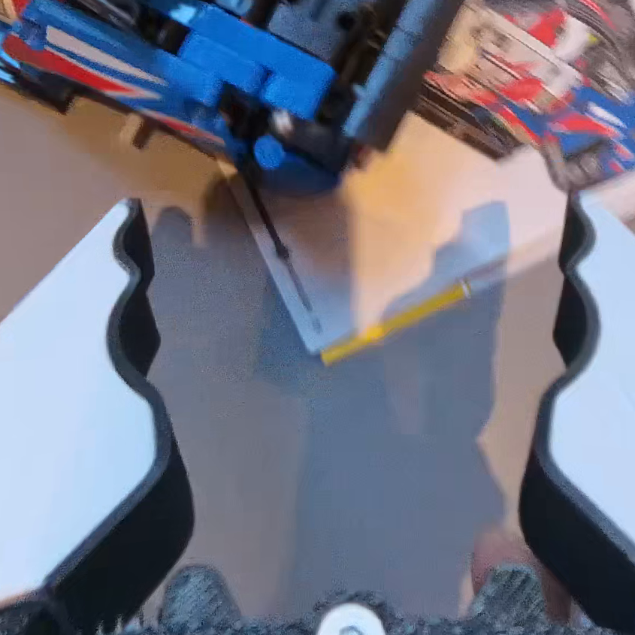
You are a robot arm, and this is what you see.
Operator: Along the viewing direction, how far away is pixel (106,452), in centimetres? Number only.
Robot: 7.6
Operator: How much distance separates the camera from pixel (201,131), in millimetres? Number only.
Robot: 162
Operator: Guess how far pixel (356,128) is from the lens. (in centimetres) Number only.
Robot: 15.0
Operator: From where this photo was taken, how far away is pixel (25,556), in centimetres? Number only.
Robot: 6.7
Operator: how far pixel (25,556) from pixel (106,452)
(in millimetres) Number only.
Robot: 13
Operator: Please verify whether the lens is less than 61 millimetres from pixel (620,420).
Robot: No.
